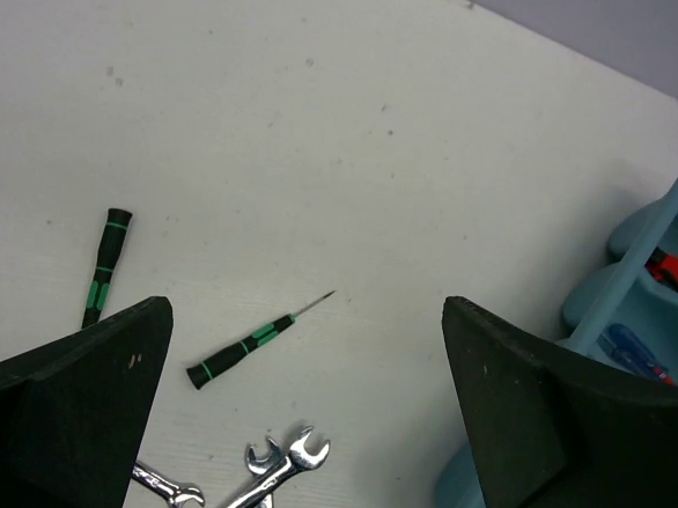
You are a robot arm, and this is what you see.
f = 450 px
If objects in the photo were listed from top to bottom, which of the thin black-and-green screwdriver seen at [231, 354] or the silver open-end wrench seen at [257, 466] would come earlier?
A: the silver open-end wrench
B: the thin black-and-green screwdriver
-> B
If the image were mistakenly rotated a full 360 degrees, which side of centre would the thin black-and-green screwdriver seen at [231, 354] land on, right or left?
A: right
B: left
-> B
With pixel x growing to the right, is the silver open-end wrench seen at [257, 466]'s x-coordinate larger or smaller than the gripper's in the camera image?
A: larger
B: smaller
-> B
